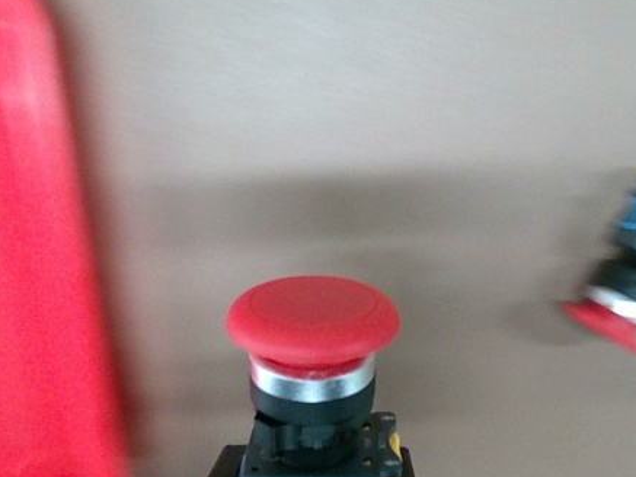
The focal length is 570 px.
Using depth, how far is the red-capped button at pixel <312, 346> from the spot at pixel <182, 163>?
Answer: 15.2 centimeters
Out of the spot at pixel <322, 236> and the red-capped button at pixel <312, 346>, which one is the farther away?
Answer: The spot at pixel <322, 236>
From this vantage point, how far off is the spot at pixel <559, 259>?
Answer: 25.3 centimeters
Distance between the spot at pixel <456, 373> and the spot at pixel <316, 131> please
Answer: 13.0 centimeters
distance the spot at pixel <198, 262> and the spot at pixel <559, 259>
Answer: 16.4 centimeters
